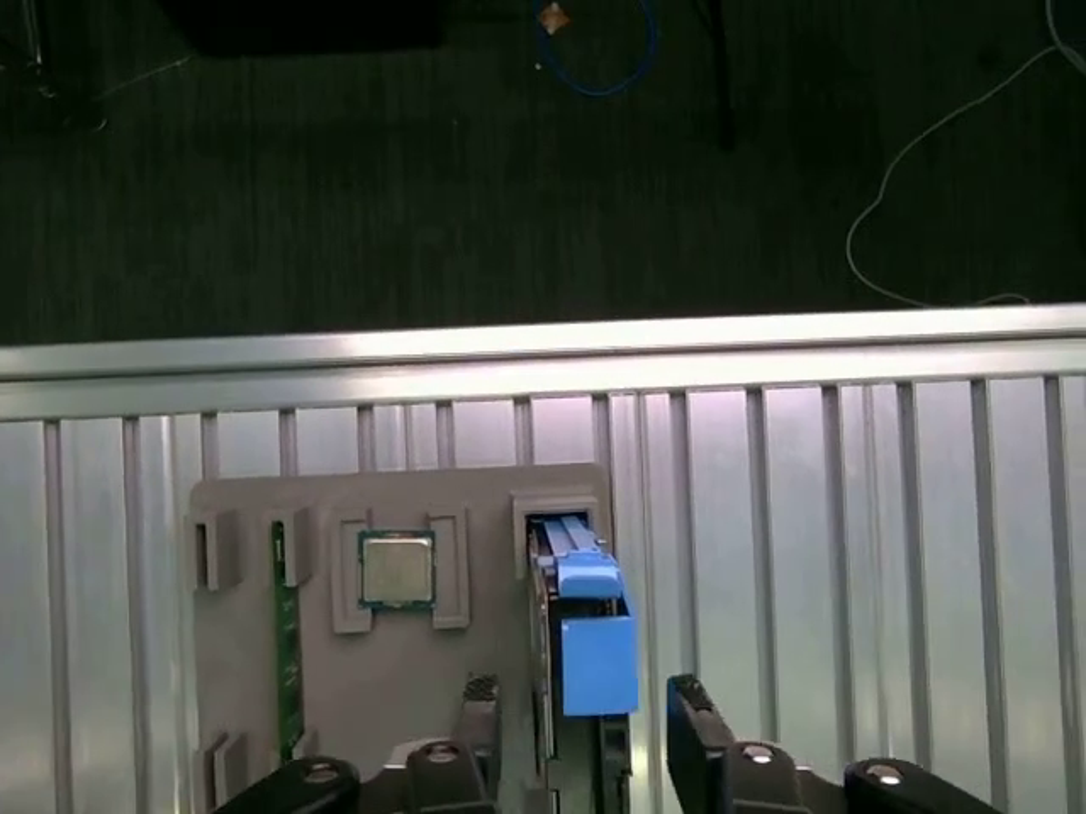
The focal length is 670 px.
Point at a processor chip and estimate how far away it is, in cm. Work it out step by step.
Pixel: (396, 572)
Edge pixels: (397, 531), (397, 607)
Span in pixels = 607 − 531 = 76 px
Actual span ≈ 3.6 cm
Depth = focal length × actual span / span in pixels = 670 × 3.6 / 76 = 31.7 cm
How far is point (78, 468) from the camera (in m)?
0.332
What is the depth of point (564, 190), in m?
1.149
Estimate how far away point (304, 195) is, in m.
1.134
